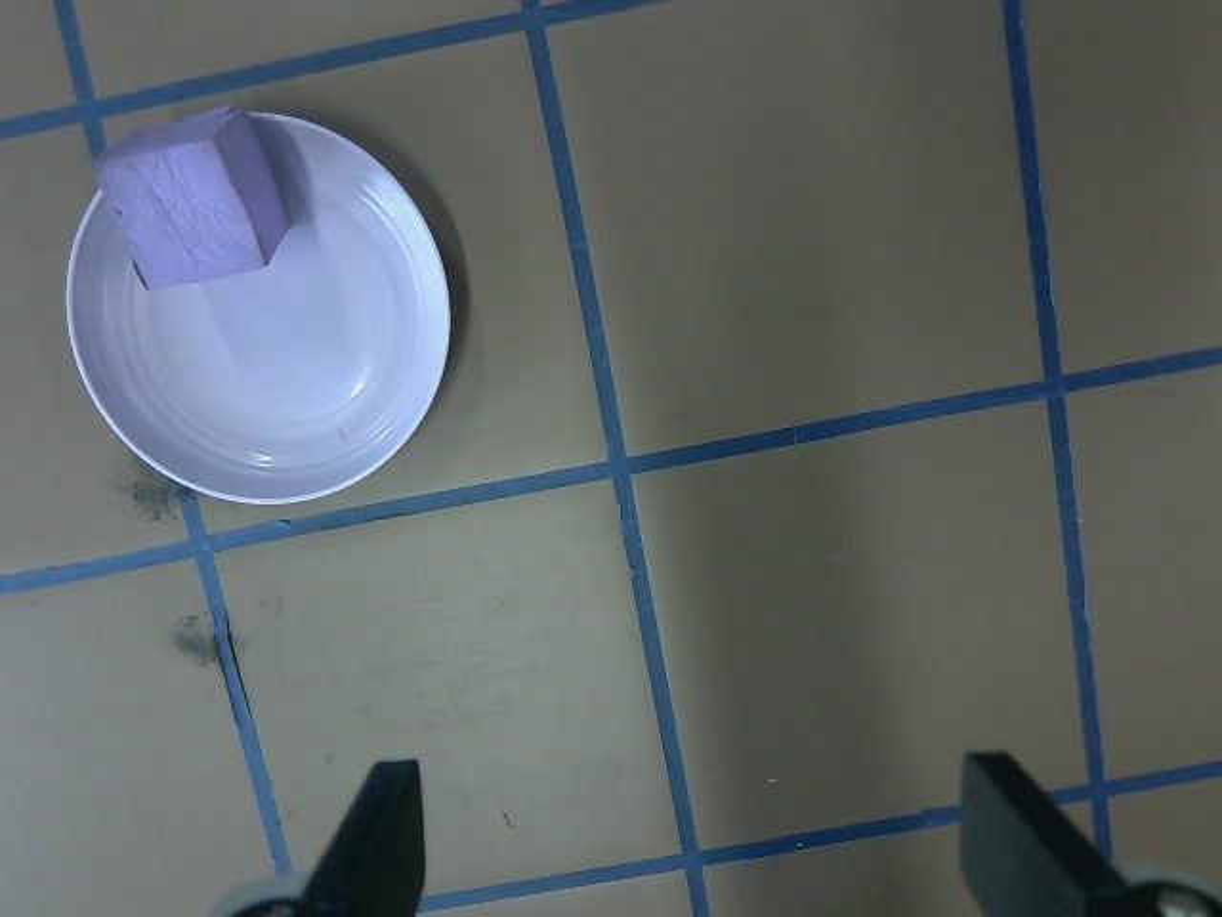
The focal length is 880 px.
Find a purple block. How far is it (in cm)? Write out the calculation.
Position in the image: (189, 191)
Endpoints: (167, 125), (219, 277)
Apparent size = √((219 − 167)² + (277 − 125)²) = 161 px
Physical size ≈ 7.3 cm
Depth = focal length × physical size / apparent size = 880 × 7.3 / 161 = 39.9 cm
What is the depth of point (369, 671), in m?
0.508
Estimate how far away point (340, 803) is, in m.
0.520
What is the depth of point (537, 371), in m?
0.482
